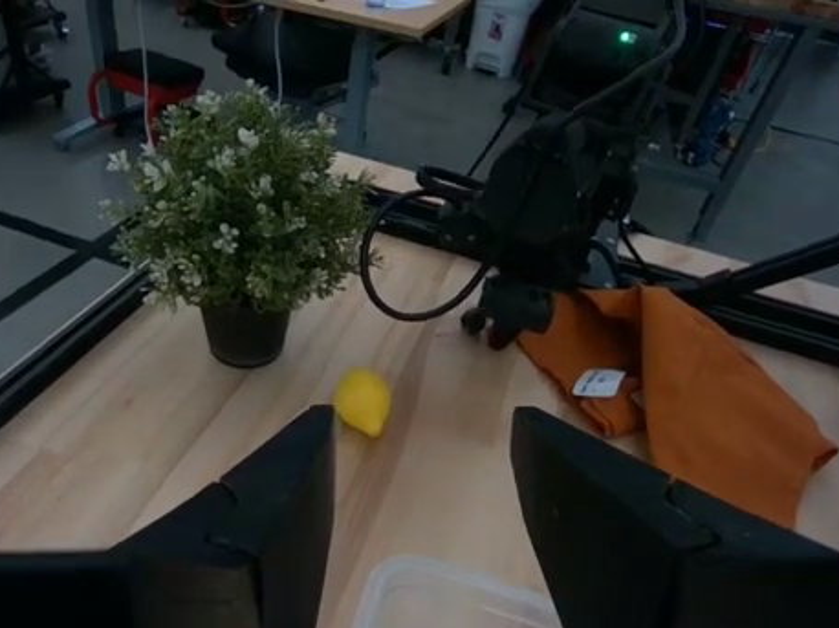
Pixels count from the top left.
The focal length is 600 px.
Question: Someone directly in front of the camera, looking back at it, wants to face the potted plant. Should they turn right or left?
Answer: Right.

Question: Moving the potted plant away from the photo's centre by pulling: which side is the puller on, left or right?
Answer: Left.

